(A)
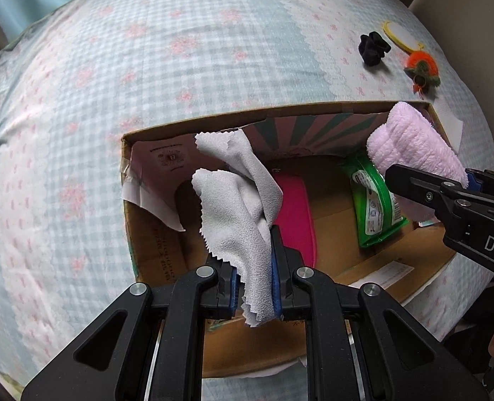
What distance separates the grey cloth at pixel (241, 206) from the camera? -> Approx. 10.1 cm.
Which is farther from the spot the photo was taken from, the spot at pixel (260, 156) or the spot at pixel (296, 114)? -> The spot at pixel (260, 156).
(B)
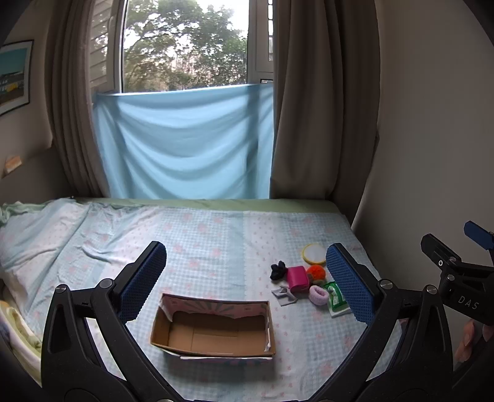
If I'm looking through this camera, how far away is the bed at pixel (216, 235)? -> Approx. 82.1 cm.
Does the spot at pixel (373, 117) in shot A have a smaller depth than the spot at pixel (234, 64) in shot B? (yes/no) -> Yes.
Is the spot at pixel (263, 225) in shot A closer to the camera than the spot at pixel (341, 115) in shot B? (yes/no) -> Yes.
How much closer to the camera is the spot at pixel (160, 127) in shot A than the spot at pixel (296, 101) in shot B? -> 67.0 cm.
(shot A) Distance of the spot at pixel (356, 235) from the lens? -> Approx. 23.2 cm.
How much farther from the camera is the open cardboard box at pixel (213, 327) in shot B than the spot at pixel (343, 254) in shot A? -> 23.1 cm.
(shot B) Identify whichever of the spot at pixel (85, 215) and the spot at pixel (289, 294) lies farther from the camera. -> The spot at pixel (85, 215).
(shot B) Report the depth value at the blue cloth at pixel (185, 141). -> Approx. 111.6 cm.
